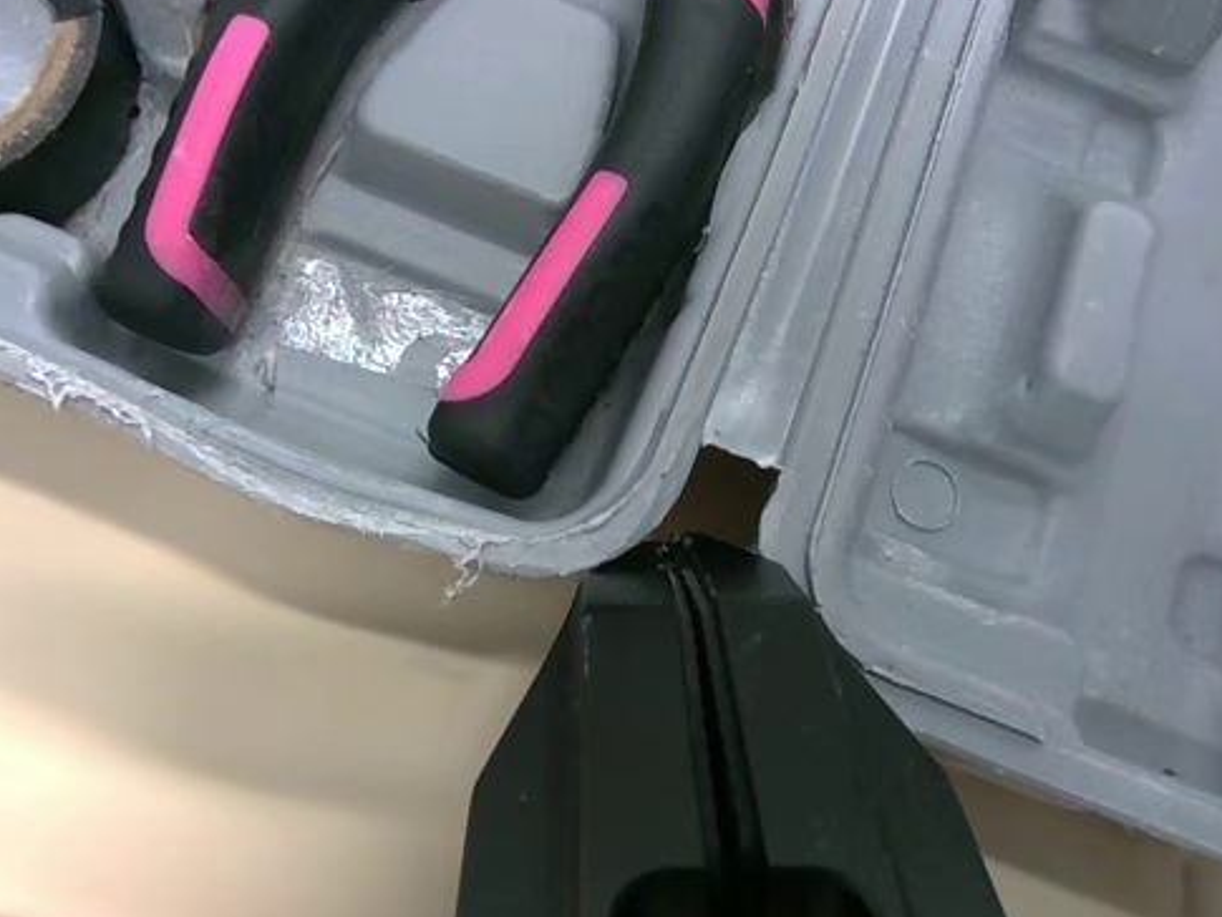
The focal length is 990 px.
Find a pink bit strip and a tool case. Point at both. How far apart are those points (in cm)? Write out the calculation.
Pink bit strip: pixel (502, 351), depth ≈ 8.8 cm
Tool case: pixel (1049, 280), depth ≈ 11.3 cm
Difference across the image ≈ 6.2 cm
Depth difference = 11.3 - 8.8 = 2.5 cm
Distance = √(difference across the image² + depth difference²) = √(6.2² + 2.5²) = 6.7 cm
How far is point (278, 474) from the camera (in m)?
0.082
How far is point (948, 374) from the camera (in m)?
0.110
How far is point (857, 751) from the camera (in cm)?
6.4
